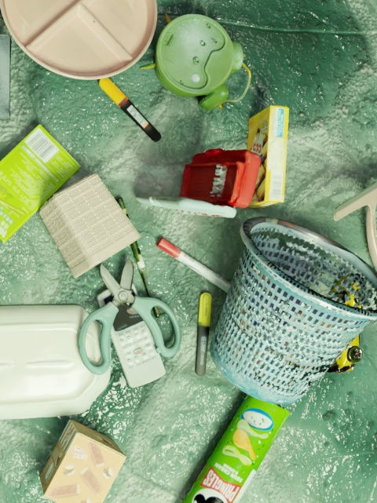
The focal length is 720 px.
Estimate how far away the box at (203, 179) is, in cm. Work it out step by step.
Edges: (137, 197), (243, 207)
Physical size across the line of sight ≈ 14.5 cm
Apparent size = √((243 - 137)² + (207 - 197)²) = 106 px
Depth = focal length · physical size / apparent size = 720 · 14.5 / 106 = 98.5 cm
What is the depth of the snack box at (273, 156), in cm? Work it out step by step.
Edges: (269, 106), (264, 207)
Physical size across the line of sight ≈ 14.9 cm
Apparent size = √((269 - 264)² + (207 - 106)²) = 101 px
Depth = focal length · physical size / apparent size = 720 · 14.9 / 101 = 106.2 cm
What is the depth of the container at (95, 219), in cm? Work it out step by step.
Edges: (66, 187), (109, 258)
Physical size across the line of sight ≈ 11.4 cm
Apparent size = √((109 - 66)² + (258 - 187)²) = 83 px
Depth = focal length · physical size / apparent size = 720 · 11.4 / 83 = 98.9 cm
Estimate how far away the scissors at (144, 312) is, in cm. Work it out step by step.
Edges: (102, 265), (102, 374)
Physical size across the line of sight ≈ 15.6 cm
Apparent size = 374 - 265 = 109 px
Depth = focal length · physical size / apparent size = 720 · 15.6 / 109 = 103.0 cm
